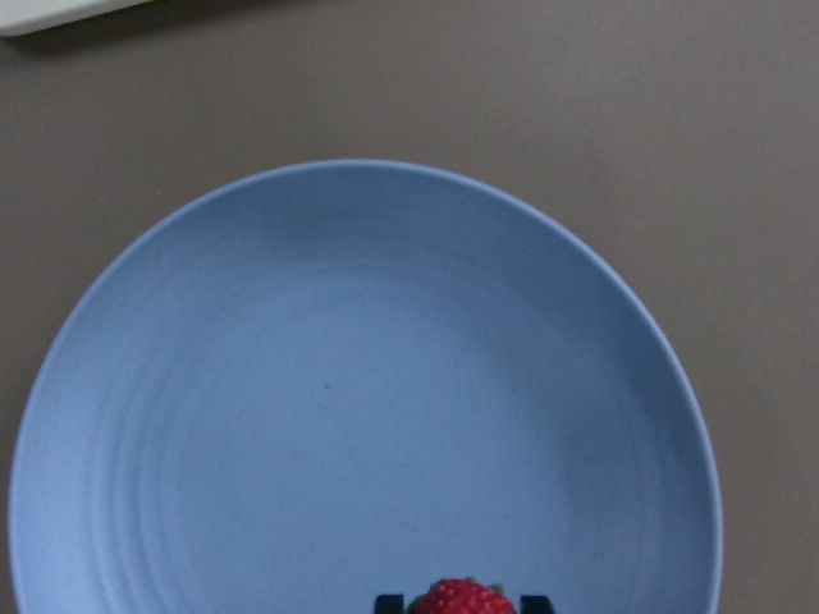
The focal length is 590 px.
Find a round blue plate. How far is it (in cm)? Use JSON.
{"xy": [360, 409], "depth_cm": 21.3}
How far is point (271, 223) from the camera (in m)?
0.21
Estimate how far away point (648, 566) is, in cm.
18.8
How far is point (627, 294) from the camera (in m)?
0.18
